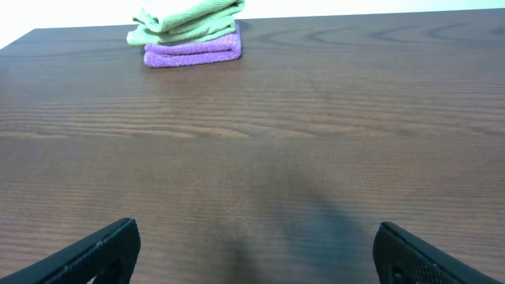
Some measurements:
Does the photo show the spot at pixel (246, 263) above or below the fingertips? below
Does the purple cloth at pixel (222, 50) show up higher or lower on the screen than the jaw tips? higher
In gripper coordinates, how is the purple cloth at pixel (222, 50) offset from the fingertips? 5.2 cm to the left / 2.5 cm up / 35.7 cm forward
